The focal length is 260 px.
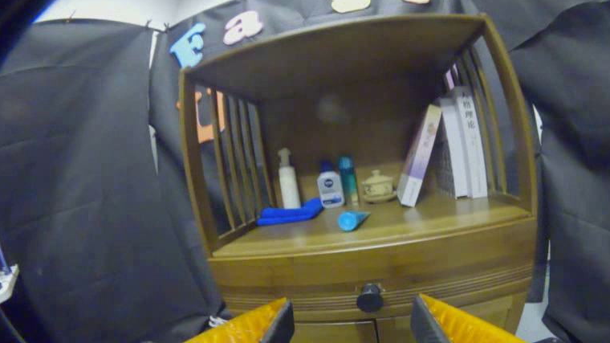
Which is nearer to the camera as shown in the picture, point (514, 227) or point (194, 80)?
point (514, 227)

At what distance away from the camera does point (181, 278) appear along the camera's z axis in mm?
1079

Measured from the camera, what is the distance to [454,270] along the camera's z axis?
29.7 cm

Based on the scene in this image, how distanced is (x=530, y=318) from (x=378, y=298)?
3.356 ft

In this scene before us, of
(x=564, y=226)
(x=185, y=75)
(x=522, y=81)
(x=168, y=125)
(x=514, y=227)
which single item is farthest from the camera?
(x=168, y=125)

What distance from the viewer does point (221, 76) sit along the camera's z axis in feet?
1.605

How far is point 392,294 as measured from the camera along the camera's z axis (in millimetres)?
323

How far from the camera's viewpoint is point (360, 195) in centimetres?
67.5

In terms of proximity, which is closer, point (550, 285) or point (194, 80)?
point (194, 80)

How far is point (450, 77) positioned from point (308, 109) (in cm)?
40.7

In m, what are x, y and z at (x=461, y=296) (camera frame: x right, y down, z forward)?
(0.230, 0.216, 0.293)

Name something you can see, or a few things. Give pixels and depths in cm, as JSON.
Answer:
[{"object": "blue cap", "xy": [326, 166], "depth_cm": 67.1}, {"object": "blue tube", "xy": [353, 220], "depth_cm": 41.4}, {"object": "white pump bottle", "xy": [288, 178], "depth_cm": 69.2}, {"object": "closed wooden drawer", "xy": [385, 272], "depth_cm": 32.6}, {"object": "brown wooden cabinet", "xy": [362, 251], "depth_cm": 33.6}, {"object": "table", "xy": [441, 214], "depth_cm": 39.0}]

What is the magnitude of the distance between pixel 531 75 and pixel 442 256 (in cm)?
93.4

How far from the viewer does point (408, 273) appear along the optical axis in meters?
0.317

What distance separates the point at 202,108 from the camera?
3.733 ft

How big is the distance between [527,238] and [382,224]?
0.814ft

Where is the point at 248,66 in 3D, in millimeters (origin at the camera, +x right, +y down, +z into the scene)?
(-121, -241, 468)

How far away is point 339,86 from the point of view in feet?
2.247
